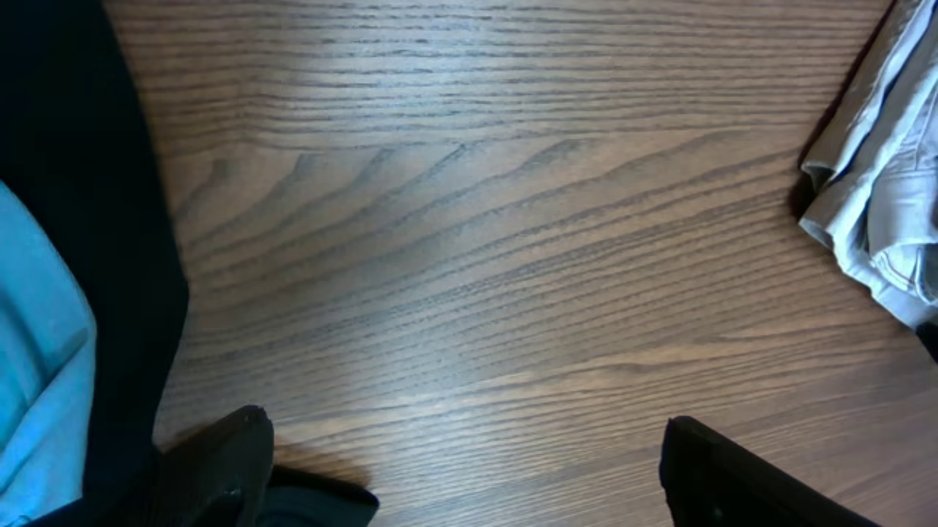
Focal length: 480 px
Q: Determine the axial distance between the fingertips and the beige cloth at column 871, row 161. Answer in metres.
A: About 0.182 m.
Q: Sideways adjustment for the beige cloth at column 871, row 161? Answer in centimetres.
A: Just about 21.5 cm to the right.
